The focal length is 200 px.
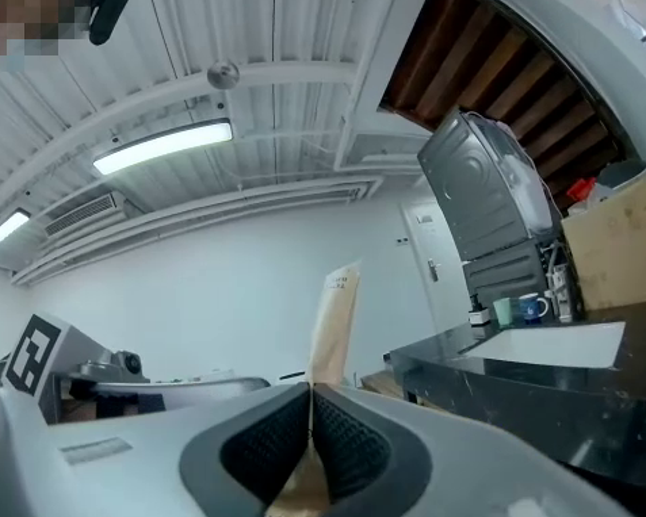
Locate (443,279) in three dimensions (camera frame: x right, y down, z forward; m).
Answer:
(1.756, 0.273, 2.744)

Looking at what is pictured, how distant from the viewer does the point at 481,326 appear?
70.0cm

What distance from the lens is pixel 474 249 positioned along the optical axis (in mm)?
1060

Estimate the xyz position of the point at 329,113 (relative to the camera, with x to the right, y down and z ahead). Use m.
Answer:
(0.073, -1.425, 1.822)

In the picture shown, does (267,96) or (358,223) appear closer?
(267,96)

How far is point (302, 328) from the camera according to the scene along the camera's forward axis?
7.381 feet

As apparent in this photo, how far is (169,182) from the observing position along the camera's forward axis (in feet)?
6.352

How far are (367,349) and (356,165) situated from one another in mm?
2162

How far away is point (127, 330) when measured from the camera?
188.7 cm

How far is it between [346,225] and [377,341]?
1555mm

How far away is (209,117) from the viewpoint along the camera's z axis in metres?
1.469

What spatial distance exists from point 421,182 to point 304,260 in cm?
215.6

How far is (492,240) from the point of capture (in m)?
0.940

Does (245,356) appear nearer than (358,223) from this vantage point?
Yes

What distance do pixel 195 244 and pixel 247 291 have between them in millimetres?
936

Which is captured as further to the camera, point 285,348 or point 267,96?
point 285,348

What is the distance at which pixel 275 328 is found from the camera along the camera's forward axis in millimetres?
2204

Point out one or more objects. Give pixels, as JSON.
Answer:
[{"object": "packet", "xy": [332, 322]}]
